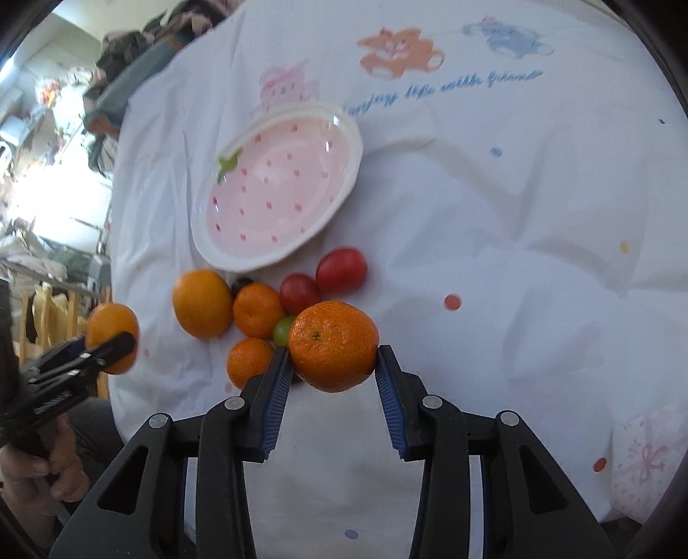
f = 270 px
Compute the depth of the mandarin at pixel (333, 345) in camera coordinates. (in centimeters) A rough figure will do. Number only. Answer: 10
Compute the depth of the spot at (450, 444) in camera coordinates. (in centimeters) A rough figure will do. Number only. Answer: 6
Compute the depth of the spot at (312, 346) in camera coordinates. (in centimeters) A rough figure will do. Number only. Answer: 10
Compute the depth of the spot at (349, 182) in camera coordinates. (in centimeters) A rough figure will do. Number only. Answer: 19
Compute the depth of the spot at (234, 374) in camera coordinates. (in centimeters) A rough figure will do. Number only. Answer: 18
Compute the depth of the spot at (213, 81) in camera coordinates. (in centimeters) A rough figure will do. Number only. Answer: 36
